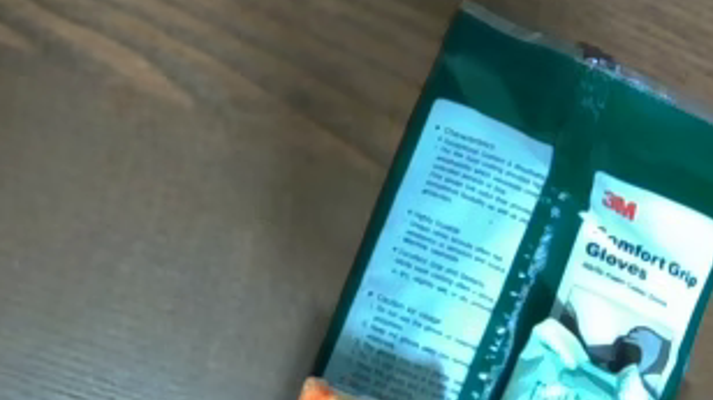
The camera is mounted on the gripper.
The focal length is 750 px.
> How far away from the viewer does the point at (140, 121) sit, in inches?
11.1 inches.
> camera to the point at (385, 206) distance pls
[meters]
0.284 meters.
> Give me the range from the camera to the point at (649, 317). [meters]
0.284 meters.
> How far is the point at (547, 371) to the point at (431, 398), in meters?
0.043 meters.
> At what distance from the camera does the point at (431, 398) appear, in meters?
0.268 meters.
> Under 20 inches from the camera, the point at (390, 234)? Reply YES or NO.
YES.
